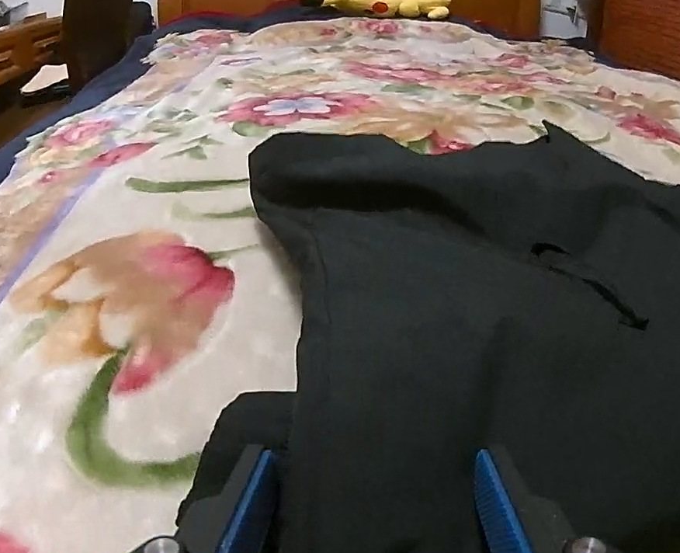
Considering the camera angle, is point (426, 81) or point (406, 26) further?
point (406, 26)

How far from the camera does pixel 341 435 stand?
115 millimetres

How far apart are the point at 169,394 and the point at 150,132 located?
46.5cm

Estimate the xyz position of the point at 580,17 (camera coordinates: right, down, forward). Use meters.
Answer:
(1.013, -1.183, 1.690)

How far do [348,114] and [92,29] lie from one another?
0.909 metres

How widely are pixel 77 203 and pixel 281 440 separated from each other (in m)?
0.360

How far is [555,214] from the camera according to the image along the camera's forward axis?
25.3 cm

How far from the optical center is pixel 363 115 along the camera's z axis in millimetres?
558

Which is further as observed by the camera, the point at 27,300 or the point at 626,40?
the point at 626,40

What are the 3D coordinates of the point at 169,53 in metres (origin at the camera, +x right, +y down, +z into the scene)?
(-0.486, -0.639, 1.189)

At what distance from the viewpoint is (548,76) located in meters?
0.912

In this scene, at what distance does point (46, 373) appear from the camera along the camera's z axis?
0.679 ft

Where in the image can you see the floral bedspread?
[71, 362]

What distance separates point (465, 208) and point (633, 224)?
10.6 cm

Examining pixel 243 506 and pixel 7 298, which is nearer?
pixel 243 506

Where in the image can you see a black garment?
(538, 322)

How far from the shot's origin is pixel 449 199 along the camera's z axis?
26.1 cm

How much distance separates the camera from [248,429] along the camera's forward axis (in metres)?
0.127

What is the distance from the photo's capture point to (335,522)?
102 mm
